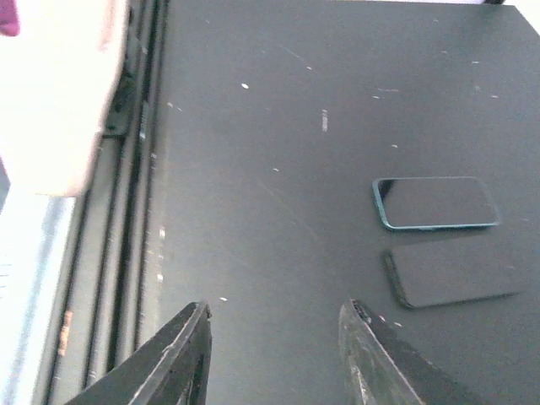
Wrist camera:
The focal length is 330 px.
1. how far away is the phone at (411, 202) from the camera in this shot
40.4 centimeters
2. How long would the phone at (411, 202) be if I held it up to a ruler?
15.3 centimeters
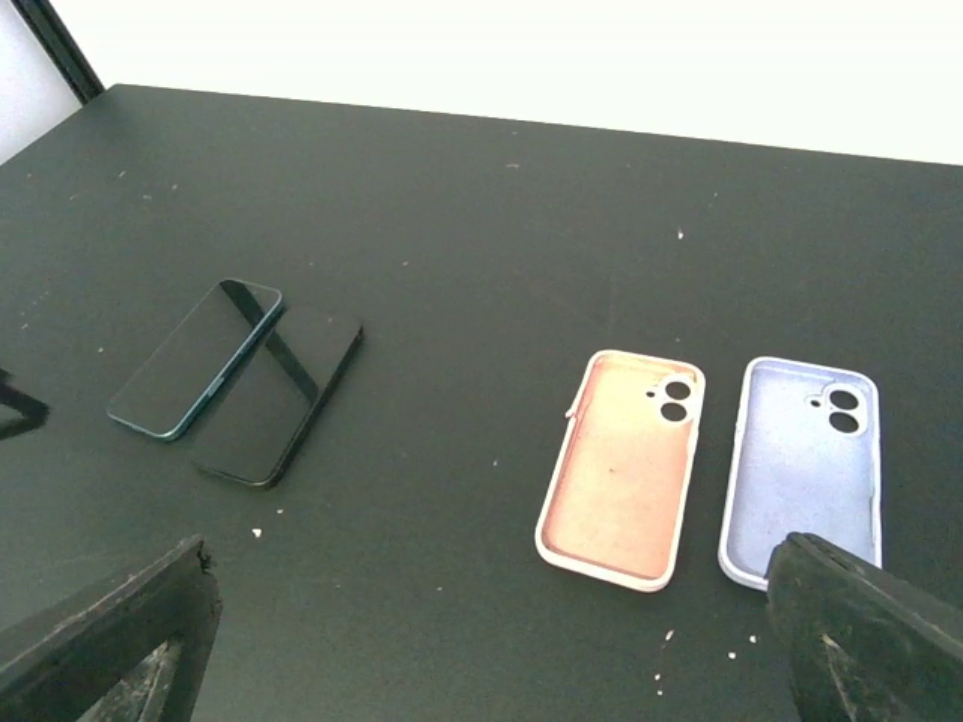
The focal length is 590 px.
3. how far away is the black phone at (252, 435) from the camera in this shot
40.2 centimeters
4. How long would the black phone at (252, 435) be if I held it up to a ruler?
14.3 centimeters
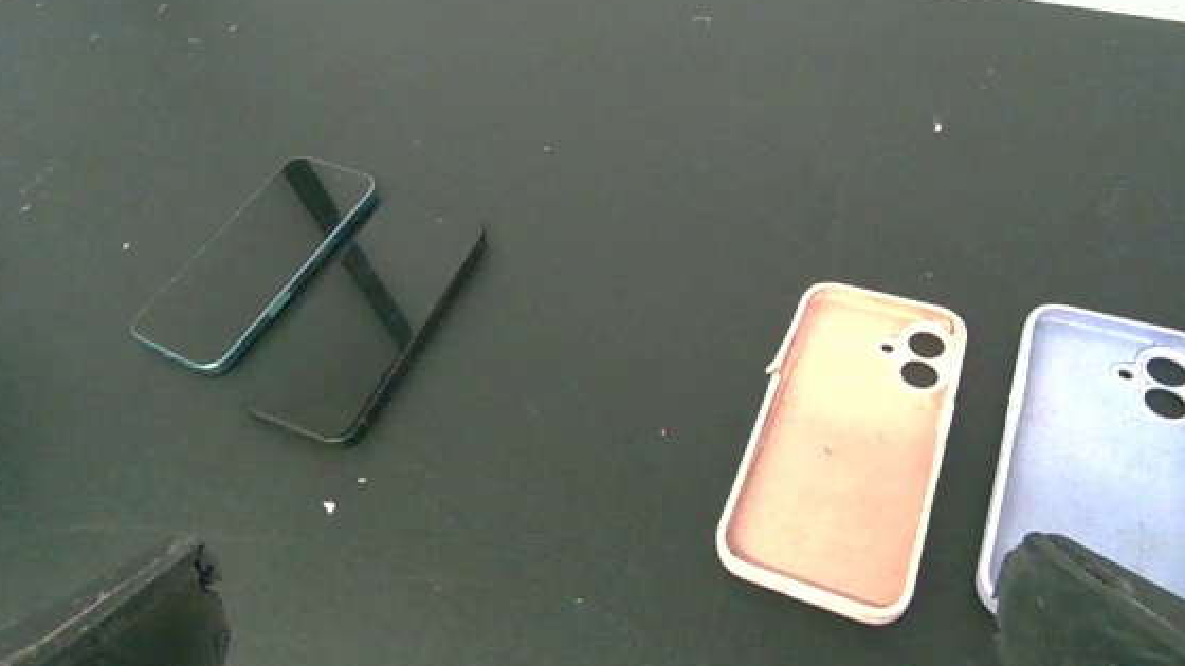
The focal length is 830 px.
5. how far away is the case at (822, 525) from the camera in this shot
33.5 centimeters
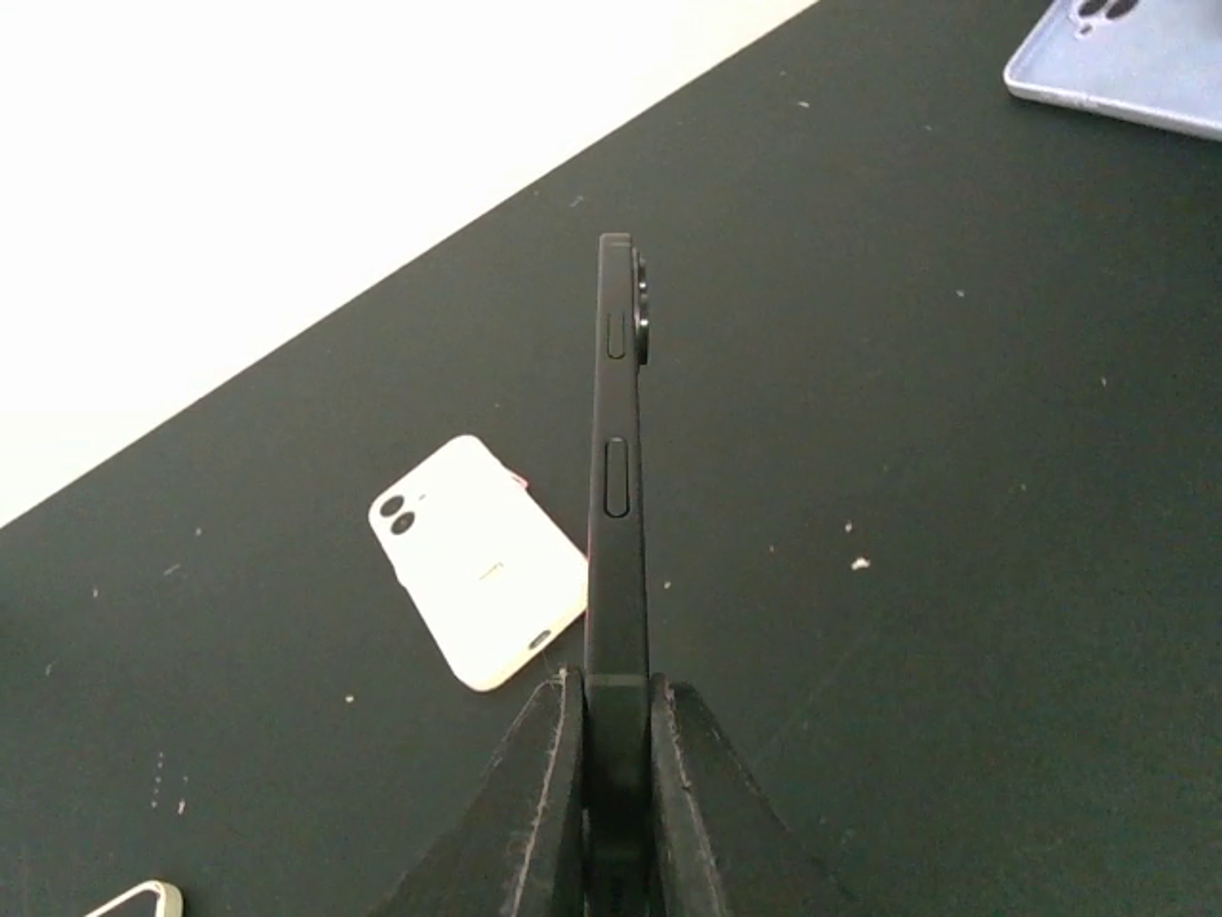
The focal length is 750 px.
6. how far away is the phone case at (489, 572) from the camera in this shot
35.4 centimeters
